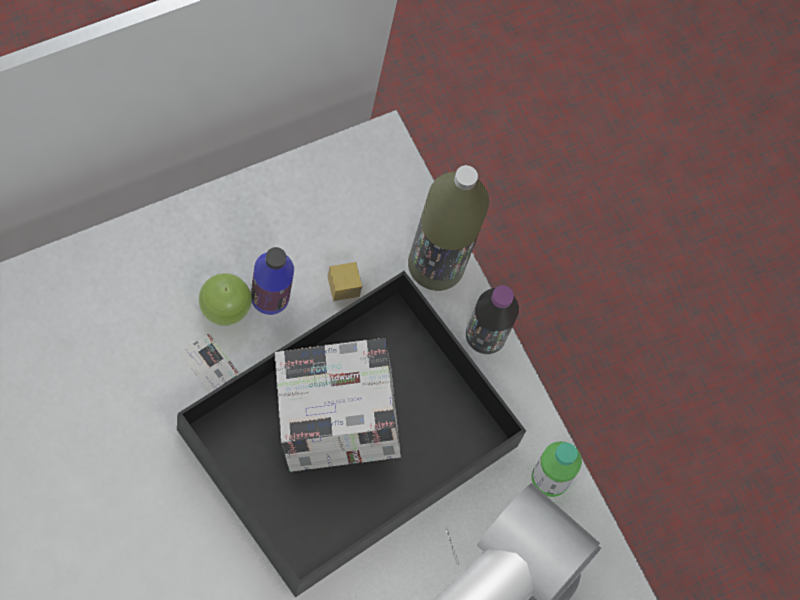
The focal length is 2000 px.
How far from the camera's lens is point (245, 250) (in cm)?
301.9

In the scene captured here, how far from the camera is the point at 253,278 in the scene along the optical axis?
9.560 ft

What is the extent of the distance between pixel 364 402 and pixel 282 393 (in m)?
0.118

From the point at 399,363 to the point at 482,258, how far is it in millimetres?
901

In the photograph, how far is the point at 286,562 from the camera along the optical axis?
2.768 meters

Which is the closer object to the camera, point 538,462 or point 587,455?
point 538,462

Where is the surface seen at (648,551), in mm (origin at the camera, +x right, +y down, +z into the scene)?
(454, 460, 3663)

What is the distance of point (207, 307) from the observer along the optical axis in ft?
9.573

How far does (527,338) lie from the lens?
149.38 inches

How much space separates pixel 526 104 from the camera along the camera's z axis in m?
3.985

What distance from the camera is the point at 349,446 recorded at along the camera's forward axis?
2808 millimetres

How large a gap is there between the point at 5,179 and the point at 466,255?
67.9 centimetres

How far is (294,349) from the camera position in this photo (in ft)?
9.581

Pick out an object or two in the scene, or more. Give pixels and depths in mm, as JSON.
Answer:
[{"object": "bottle", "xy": [272, 281], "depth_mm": 2881}, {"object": "card", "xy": [209, 362], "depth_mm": 2944}]

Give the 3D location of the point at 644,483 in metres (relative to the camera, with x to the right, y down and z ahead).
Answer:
(0.453, 0.340, 3.712)

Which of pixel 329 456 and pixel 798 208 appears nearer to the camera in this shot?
pixel 329 456

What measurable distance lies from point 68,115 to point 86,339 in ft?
1.109
